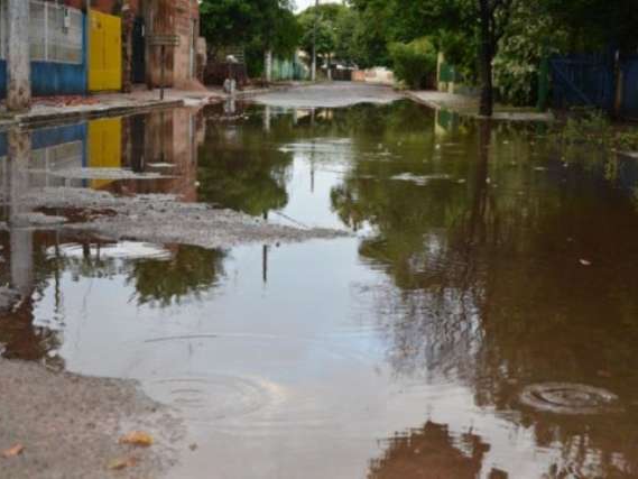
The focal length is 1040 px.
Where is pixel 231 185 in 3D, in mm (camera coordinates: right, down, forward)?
(-1075, -661, 12824)

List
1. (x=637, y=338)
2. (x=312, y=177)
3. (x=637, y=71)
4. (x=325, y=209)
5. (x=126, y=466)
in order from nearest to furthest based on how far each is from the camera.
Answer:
(x=126, y=466), (x=637, y=338), (x=325, y=209), (x=312, y=177), (x=637, y=71)

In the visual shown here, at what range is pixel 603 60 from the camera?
34223 mm

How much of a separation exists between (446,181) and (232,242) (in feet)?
20.1

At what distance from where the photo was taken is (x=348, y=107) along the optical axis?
40942 mm

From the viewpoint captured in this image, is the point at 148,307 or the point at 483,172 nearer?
the point at 148,307

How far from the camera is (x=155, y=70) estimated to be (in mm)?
48847

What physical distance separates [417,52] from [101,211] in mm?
66669

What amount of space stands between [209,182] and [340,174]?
2464 mm

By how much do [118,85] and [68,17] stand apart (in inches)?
290

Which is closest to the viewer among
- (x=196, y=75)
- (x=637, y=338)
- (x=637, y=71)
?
(x=637, y=338)

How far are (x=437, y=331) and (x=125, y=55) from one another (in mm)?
36844

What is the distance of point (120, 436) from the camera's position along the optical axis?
4.27 metres

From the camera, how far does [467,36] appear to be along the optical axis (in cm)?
3718

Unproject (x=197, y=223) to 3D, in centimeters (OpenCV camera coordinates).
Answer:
(-111, -14, 957)

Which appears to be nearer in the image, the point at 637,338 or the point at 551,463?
the point at 551,463

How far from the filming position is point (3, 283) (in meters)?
6.94

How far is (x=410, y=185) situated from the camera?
1349 cm

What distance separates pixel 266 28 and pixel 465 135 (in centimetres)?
4140

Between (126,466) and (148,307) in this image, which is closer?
(126,466)

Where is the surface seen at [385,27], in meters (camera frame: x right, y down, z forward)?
(2.47, -7.91, 38.98)

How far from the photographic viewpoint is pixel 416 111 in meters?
38.8

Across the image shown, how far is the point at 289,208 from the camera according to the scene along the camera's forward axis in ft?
36.4
